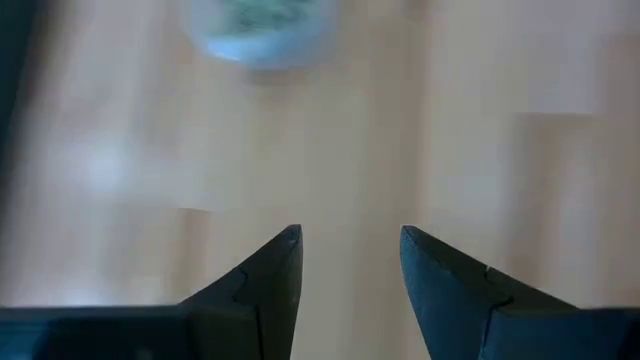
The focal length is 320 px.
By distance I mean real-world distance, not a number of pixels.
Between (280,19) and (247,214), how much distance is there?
0.429 feet

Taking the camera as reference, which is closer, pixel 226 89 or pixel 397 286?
pixel 397 286

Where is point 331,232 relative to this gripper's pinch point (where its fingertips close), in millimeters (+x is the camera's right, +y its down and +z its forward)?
(-5, 12, 97)

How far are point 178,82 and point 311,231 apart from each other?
0.159 metres

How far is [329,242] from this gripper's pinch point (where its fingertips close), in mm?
98

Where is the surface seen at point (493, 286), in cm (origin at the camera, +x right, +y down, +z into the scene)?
(3.5, 2.1, 6.5)

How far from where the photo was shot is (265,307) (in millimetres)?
62

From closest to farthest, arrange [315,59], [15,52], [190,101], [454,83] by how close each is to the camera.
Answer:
[454,83], [315,59], [190,101], [15,52]

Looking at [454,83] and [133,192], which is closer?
[454,83]

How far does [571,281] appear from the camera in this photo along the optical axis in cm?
17.0

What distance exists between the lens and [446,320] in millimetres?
74

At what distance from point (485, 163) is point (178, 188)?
0.209m

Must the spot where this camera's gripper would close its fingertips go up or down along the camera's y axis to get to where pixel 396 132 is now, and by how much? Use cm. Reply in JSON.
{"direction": "up", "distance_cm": 5.1}

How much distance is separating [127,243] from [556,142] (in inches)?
11.66

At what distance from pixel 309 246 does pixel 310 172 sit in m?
0.048

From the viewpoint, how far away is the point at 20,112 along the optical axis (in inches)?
11.57

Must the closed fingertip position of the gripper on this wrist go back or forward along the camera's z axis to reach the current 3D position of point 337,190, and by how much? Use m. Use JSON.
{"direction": "forward", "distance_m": 0.099}

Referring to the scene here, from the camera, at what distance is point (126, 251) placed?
245 mm

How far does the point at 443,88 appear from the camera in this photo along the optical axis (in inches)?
7.87

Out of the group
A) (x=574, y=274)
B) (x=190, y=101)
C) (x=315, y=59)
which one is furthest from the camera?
(x=190, y=101)

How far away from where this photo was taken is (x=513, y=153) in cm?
18.5

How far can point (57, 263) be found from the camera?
0.261m

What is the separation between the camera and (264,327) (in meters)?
0.062

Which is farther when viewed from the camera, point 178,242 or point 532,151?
point 178,242

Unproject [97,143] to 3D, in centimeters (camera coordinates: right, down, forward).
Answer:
(-18.7, -3.3, 26.6)

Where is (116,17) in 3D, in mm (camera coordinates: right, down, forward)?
(-180, -145, 279)

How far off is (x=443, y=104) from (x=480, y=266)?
14.7 cm
